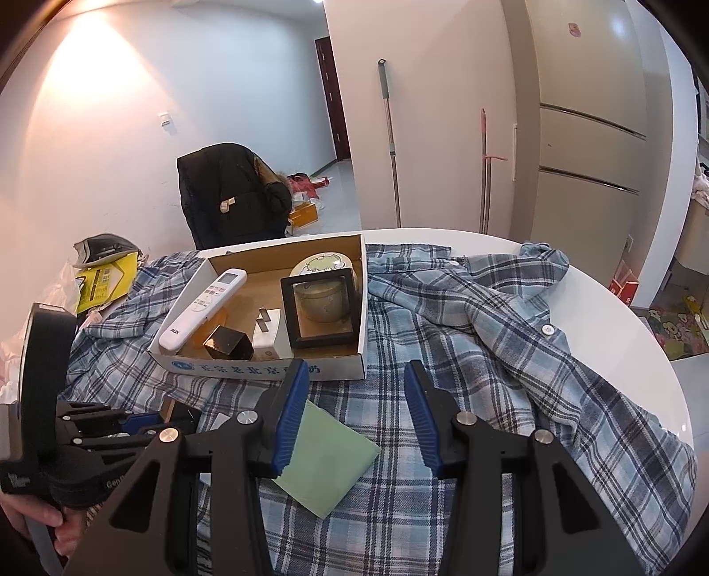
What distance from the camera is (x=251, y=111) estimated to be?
83.56 inches

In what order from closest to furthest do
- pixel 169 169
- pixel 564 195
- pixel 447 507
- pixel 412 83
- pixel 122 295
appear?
pixel 447 507, pixel 122 295, pixel 564 195, pixel 412 83, pixel 169 169

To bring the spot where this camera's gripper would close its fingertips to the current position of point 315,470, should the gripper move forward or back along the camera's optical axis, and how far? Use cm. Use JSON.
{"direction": "forward", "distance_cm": 3.2}

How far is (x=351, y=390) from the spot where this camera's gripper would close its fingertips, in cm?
10.7

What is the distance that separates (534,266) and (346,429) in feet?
0.82

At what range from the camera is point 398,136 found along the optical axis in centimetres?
127.6

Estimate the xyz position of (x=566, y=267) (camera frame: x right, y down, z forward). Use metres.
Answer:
(0.264, -0.035, 0.260)

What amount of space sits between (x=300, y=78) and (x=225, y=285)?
3775 mm

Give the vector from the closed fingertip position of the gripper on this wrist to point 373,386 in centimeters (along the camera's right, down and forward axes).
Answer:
(1.6, 4.2, 9.6)

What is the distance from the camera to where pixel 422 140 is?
124.7 centimetres

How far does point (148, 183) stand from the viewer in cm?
135.3

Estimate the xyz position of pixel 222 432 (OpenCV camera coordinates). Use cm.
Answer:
(-3.9, 4.1, 6.7)

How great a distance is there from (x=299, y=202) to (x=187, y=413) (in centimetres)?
217.7

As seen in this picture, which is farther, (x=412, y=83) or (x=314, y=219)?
(x=314, y=219)

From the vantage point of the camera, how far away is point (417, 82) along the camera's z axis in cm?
104.6

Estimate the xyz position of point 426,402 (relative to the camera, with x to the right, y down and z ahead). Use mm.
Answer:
(25, 37, 87)

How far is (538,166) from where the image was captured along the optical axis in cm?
76.5

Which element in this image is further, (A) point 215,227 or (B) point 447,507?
(A) point 215,227

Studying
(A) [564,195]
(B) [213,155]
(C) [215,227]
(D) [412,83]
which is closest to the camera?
(A) [564,195]

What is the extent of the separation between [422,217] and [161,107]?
2.03 metres

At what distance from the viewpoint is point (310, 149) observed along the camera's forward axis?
327.5 cm

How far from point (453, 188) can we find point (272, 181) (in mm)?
985

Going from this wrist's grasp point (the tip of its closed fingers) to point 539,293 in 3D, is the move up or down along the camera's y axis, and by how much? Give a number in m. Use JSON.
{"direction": "up", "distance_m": 0.039}

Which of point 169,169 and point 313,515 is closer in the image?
point 313,515

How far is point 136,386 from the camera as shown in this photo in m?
0.25

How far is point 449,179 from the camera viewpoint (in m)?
1.33

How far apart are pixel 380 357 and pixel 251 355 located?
0.13m
